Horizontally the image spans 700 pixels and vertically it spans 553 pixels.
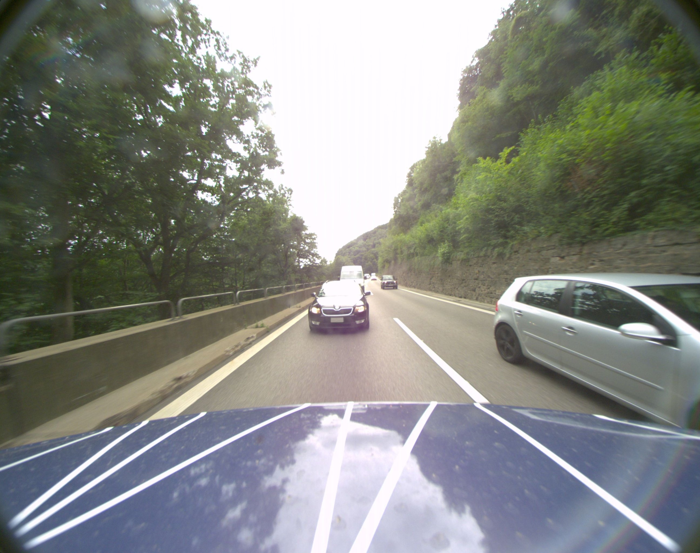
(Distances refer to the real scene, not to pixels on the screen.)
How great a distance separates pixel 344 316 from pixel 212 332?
3.69m

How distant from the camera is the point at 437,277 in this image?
62.2ft

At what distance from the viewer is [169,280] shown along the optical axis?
14962 millimetres

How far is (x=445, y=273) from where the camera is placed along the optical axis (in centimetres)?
1744

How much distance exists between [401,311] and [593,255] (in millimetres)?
6683

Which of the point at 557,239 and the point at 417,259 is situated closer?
the point at 557,239

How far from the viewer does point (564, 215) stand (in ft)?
25.6

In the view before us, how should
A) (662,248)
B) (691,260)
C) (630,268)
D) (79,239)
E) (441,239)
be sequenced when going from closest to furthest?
1. (691,260)
2. (662,248)
3. (630,268)
4. (79,239)
5. (441,239)

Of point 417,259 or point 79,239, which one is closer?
point 79,239

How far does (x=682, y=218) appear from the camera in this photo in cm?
504

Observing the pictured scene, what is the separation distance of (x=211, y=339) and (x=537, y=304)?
22.6 feet

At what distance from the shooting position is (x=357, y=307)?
8.80m

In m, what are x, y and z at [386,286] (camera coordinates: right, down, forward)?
(4.27, 0.84, 30.10)

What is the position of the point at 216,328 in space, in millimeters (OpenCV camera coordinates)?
(-3218, 1169, 5884)

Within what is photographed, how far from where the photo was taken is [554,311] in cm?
449

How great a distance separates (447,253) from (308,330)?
13.0 m

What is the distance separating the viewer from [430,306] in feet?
41.4

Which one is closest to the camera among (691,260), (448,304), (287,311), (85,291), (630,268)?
(691,260)

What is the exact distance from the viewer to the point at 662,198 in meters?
5.39

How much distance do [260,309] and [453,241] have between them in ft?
47.2

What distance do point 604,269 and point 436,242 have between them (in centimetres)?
1583

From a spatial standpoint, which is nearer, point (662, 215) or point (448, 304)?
point (662, 215)

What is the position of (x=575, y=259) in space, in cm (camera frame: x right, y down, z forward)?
(655, -59, 717)
